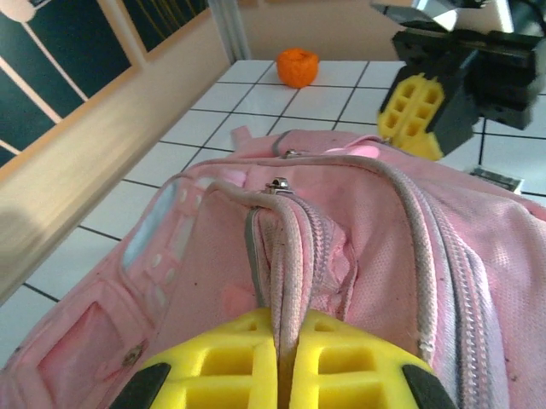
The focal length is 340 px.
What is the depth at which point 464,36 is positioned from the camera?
224 millimetres

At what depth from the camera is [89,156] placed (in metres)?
0.529

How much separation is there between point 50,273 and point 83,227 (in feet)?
0.250

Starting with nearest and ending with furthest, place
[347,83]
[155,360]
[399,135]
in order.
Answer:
[155,360] → [399,135] → [347,83]

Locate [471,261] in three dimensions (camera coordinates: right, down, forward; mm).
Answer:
(60, 16, 100)

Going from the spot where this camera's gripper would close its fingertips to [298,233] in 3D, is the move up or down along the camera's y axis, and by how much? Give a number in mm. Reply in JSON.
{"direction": "up", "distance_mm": 27}

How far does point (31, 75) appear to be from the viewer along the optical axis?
444mm

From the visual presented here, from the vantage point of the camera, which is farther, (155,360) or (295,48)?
(295,48)

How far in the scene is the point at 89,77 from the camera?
1.678 ft

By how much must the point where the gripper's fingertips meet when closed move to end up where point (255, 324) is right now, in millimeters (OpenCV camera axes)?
(-5, -6, -12)

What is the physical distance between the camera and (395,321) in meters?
0.091

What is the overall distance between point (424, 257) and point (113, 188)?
536 mm

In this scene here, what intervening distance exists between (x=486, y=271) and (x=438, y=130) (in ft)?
0.500

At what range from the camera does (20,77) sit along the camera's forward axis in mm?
432

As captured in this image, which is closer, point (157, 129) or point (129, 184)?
point (129, 184)

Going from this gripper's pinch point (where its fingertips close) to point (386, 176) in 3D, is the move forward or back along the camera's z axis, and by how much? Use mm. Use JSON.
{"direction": "forward", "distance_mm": 23}

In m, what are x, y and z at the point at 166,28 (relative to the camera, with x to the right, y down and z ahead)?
(-0.195, -0.332, 0.624)

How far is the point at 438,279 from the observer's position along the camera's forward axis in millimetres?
90

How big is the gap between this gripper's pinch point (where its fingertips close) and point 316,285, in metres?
0.016

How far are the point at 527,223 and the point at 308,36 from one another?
2.271ft

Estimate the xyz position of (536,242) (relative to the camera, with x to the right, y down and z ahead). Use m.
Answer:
(0.086, 0.012, 0.108)

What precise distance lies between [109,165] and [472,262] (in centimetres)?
57.6

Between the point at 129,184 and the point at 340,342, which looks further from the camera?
the point at 129,184

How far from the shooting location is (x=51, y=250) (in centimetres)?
47.7

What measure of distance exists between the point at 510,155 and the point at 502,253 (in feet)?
1.237

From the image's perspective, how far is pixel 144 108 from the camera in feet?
1.997

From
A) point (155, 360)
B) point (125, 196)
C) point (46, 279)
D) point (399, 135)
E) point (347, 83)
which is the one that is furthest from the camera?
point (347, 83)
